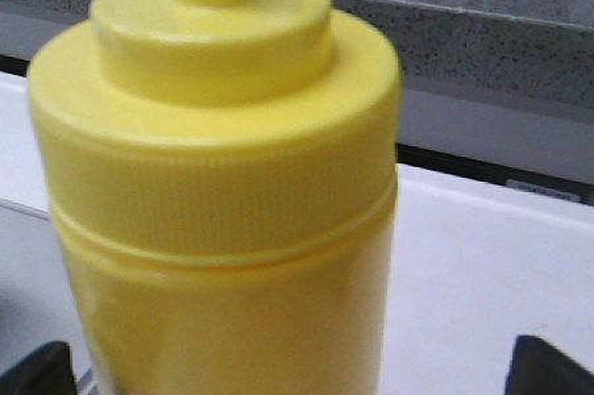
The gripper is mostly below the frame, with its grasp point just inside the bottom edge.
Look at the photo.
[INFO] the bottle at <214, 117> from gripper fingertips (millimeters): 54
